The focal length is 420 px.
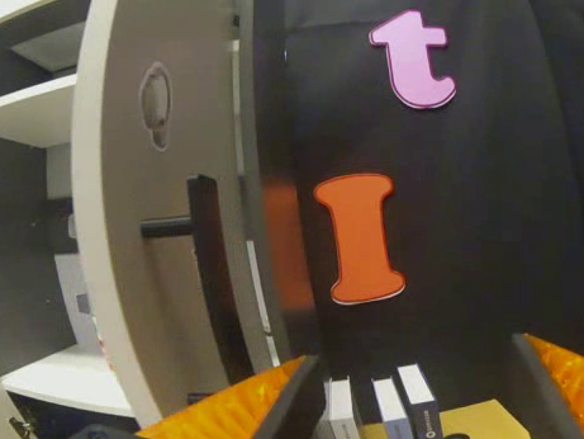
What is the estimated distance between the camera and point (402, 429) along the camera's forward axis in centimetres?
49.7

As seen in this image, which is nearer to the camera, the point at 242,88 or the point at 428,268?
the point at 242,88

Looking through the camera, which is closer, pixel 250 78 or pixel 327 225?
pixel 250 78

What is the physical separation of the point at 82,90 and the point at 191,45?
138 millimetres

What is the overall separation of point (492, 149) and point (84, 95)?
0.848 metres

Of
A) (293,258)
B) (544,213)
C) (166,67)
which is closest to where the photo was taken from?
(166,67)

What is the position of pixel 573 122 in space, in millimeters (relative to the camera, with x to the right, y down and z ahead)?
(668, -260, 768)

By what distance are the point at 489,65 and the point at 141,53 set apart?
34.46 inches

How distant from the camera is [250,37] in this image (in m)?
0.372

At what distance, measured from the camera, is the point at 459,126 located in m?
0.802

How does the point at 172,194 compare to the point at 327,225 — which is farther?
the point at 327,225

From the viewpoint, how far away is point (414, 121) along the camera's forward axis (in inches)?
31.77

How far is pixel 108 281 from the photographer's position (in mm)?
145

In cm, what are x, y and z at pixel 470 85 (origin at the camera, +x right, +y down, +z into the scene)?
(39.5, -34.5, 79.8)

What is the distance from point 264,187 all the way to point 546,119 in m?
0.770

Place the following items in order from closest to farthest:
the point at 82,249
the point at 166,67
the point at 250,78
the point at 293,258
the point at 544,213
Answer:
the point at 82,249 < the point at 166,67 < the point at 250,78 < the point at 293,258 < the point at 544,213

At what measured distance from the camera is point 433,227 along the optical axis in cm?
80.7

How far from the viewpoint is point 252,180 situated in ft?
1.231

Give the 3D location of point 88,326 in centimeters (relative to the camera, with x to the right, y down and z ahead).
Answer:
(-43.4, 25.1, 73.2)

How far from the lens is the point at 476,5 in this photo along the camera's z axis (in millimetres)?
800

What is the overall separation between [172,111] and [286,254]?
0.297m

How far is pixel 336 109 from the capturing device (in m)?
0.815

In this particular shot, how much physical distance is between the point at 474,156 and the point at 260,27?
592mm
